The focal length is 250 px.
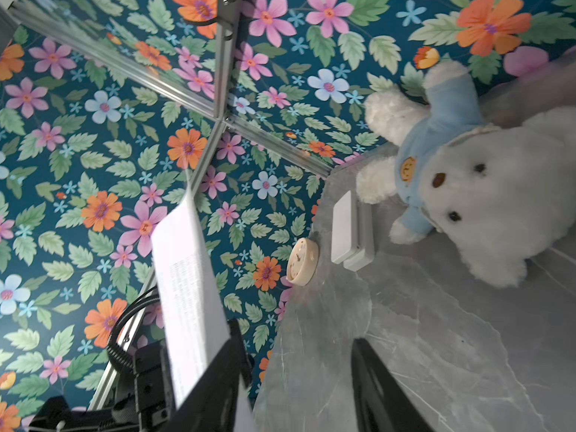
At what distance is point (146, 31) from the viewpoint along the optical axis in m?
0.54

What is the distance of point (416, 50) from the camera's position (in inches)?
14.52

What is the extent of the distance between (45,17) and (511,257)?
3.481 feet

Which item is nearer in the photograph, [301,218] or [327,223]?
[327,223]

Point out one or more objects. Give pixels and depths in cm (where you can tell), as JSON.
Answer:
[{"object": "paper", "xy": [186, 282]}, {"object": "clock", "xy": [301, 261], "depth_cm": 69.0}, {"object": "teddy bear", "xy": [492, 193], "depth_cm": 21.3}, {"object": "box", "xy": [345, 227], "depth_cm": 50.0}]

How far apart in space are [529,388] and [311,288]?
0.46 metres

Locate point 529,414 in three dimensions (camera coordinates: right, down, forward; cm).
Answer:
(20.2, 15.5, 21.3)

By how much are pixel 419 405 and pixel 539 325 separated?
0.505 ft

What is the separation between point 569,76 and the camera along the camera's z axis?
26.9 cm

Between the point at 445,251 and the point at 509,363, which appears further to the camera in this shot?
the point at 445,251

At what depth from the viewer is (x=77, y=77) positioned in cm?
68.0

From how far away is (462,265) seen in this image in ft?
1.03

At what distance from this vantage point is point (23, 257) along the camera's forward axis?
2.084 ft

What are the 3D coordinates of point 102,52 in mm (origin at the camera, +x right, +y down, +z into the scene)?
(-510, -418, 676)

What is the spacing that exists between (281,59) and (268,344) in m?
0.75

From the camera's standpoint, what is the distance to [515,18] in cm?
28.6

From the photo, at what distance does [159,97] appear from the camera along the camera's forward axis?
74.6cm
